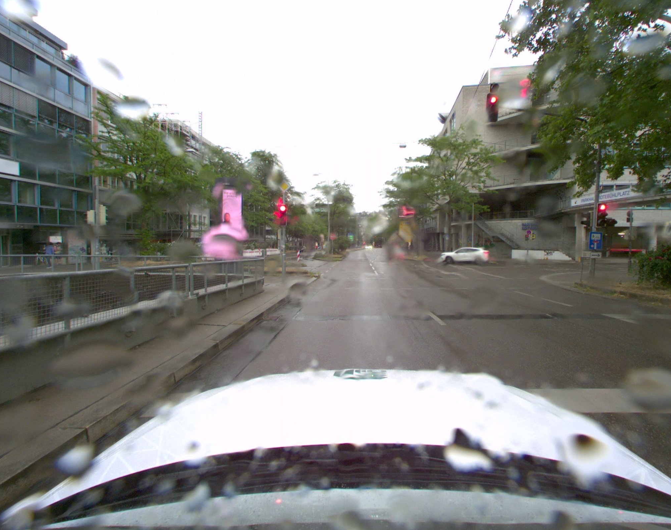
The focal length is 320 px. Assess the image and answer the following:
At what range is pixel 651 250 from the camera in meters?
10.0

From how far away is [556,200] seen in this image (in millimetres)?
31698

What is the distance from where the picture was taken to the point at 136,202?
2861 centimetres

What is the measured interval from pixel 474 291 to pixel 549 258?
29.3m

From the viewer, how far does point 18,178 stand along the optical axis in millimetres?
23294

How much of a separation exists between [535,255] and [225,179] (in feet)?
110

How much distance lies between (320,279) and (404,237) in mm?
27469

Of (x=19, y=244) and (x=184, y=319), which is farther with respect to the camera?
(x=19, y=244)

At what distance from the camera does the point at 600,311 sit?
23.8 feet

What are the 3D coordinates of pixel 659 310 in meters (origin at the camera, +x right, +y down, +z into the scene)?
(7.71, 1.08, 7.23)

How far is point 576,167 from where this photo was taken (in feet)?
45.5

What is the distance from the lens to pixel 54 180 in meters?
25.9

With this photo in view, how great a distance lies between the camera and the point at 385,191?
45.9 meters

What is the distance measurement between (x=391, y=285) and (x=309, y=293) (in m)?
3.71

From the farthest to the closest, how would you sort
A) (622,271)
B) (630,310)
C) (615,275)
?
(622,271), (615,275), (630,310)

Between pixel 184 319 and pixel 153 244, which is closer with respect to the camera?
pixel 184 319

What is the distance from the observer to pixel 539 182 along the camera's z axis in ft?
114

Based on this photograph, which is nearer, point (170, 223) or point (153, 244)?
point (153, 244)

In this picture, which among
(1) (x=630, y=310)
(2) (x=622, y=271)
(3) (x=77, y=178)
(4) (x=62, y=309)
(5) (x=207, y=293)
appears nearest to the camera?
(4) (x=62, y=309)

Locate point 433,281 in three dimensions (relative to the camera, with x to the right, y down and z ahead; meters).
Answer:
(4.46, 0.73, 14.35)

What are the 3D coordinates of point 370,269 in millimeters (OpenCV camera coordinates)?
(2572, 269, 22770)

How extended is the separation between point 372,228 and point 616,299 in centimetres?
3335

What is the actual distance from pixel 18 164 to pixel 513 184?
4523cm
